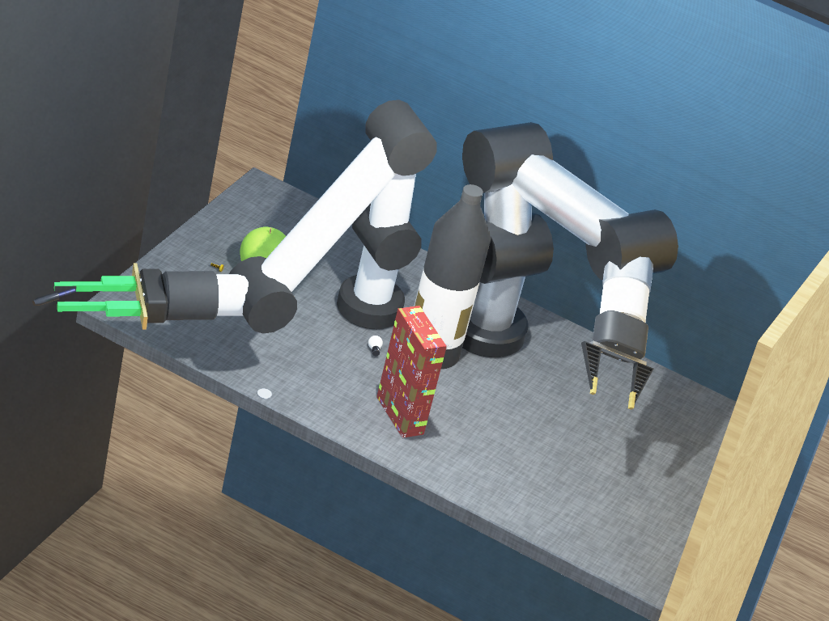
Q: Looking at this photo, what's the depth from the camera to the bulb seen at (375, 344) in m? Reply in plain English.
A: Roughly 3.87 metres from the viewpoint.
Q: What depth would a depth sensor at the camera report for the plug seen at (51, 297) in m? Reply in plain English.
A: 3.65 metres, roughly.
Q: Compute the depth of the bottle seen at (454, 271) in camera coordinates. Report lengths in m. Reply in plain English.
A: Its depth is about 3.77 metres.
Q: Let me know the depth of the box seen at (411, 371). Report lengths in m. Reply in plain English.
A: The depth is 3.68 metres.
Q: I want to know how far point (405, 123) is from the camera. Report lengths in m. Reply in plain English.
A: Around 3.72 metres.
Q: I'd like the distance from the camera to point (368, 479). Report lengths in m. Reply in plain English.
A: Roughly 4.64 metres from the viewpoint.
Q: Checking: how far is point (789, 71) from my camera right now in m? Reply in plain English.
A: Estimated at 3.81 metres.
